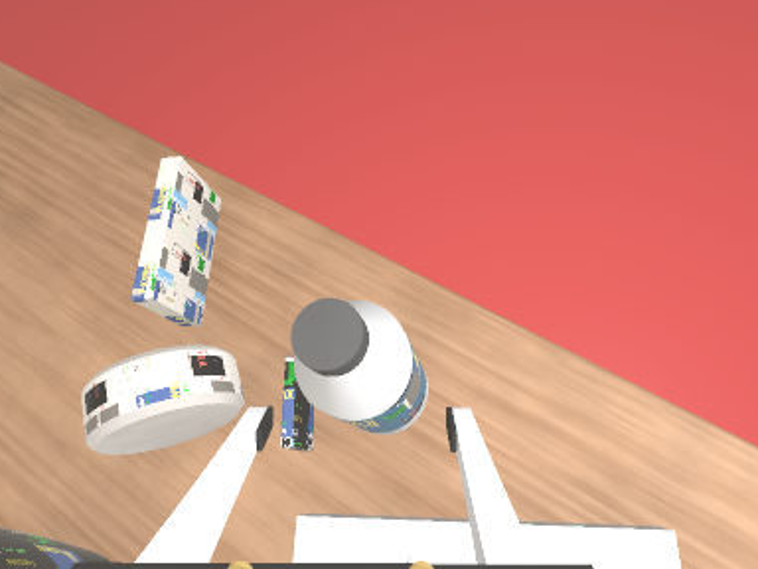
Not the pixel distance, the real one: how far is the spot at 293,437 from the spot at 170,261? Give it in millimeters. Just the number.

138

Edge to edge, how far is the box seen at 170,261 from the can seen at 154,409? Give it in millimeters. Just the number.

39

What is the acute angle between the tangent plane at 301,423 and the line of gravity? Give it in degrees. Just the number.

1

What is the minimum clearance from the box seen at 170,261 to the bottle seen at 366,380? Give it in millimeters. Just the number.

112

